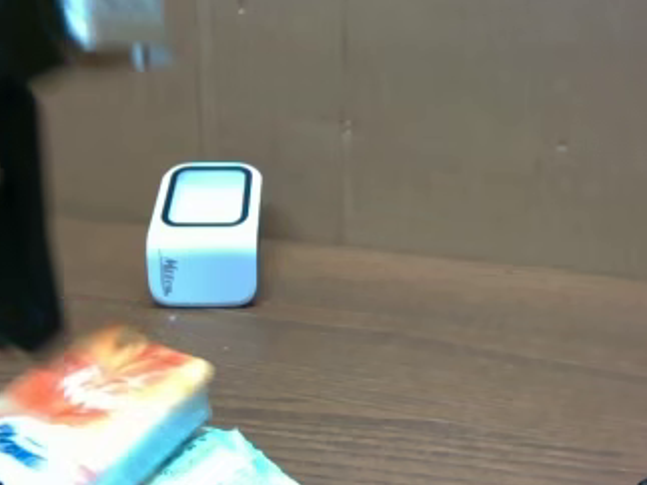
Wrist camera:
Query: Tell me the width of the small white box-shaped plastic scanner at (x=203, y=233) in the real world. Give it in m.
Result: Around 0.087 metres, I'd say.
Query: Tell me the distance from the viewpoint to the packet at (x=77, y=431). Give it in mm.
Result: Depth: 196 millimetres.
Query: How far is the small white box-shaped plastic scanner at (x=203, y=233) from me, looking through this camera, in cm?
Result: Depth: 52.2 centimetres.
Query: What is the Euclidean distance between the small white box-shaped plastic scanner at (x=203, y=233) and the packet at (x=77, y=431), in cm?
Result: Just about 33.6 centimetres.
